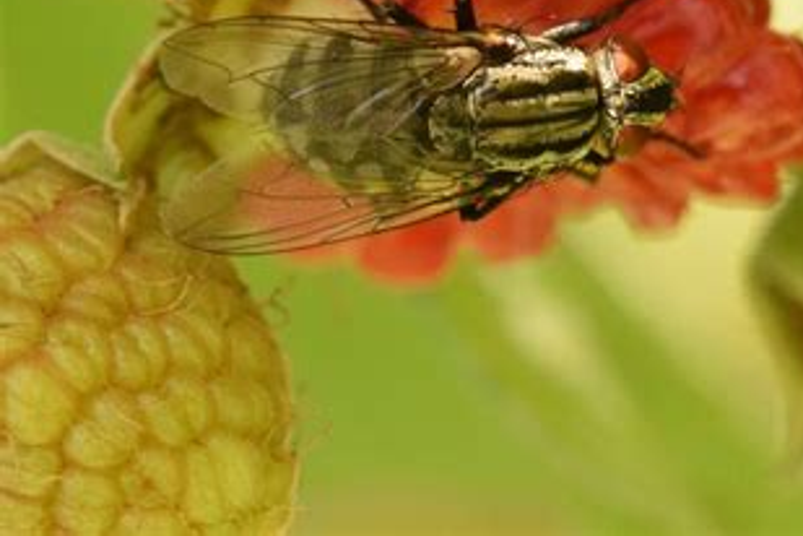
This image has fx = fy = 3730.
measured depth of the surface at (180, 240) - 10 cm
the green fly at pixel (404, 113) distance from viewpoint - 11 cm
estimated 3D distance, the surface at (333, 48) to the surface at (650, 131) - 1 cm
Euclidean distance the green fly at pixel (404, 113) to the surface at (87, 188) - 1 cm
depth to the surface at (650, 131) - 10 cm
